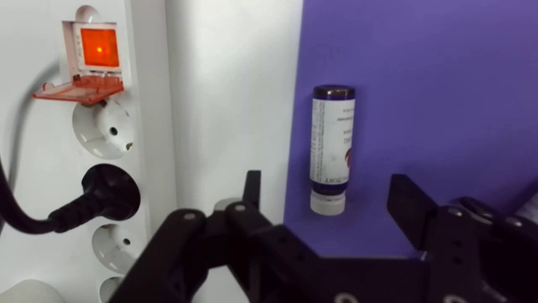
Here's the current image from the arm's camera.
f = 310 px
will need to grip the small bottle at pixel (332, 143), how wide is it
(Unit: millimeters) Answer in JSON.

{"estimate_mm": 24}

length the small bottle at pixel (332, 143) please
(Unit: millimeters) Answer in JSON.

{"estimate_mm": 85}

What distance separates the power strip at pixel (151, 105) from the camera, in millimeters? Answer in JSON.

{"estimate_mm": 188}

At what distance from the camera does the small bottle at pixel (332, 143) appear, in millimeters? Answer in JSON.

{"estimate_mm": 186}

